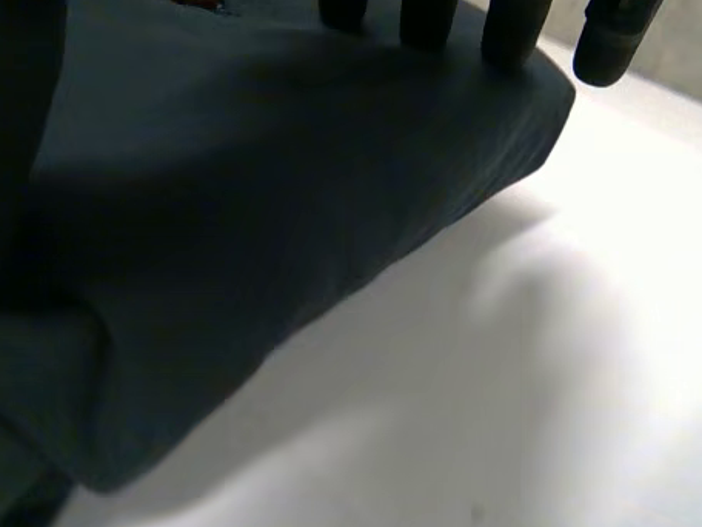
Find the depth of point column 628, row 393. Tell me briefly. Around 7 in.
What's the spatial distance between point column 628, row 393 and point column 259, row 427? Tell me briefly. Looks like 4 in.
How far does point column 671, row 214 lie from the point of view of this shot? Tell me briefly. Somewhere near 11 in.
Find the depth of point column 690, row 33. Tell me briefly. About 21 in.
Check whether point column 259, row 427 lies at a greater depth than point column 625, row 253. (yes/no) no
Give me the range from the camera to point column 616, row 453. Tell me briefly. Depth: 6 in.
